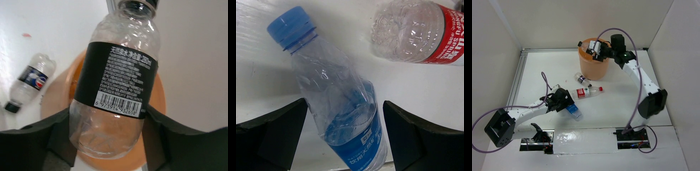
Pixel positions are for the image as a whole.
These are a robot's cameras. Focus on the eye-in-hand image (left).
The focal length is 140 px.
left or right of the gripper, the bin at (x=58, y=96)?
=> Pretty sure it's left.
How much does the wrist need to advance for the fingertips to be even with the bin at (x=58, y=96)? No need to be exact.
=> About 4 centimetres along the axis.
